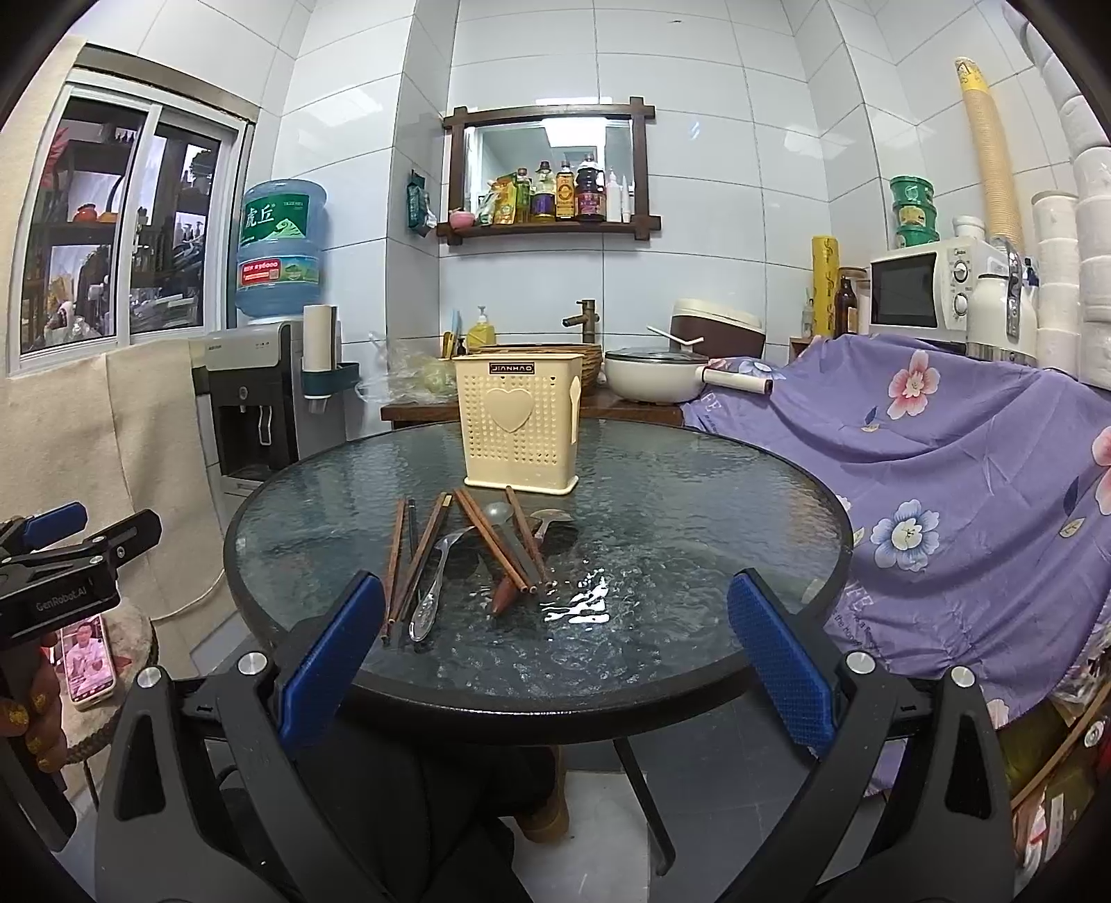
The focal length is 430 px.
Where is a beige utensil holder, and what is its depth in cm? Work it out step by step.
Position in the image: (519, 403)
Edge pixels: (461, 422), (578, 424)
Apparent size = sqrt((578 - 461)**2 + (424 - 422)**2) = 117 px
Actual size ~ 13.6 cm
Distance = focal length * actual size / apparent size = 430 * 13.6 / 117 = 50.0 cm
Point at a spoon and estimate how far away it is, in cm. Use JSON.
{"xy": [422, 622], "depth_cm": 25.5}
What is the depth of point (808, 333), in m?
1.280
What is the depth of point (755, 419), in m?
0.919
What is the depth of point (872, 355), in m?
0.836
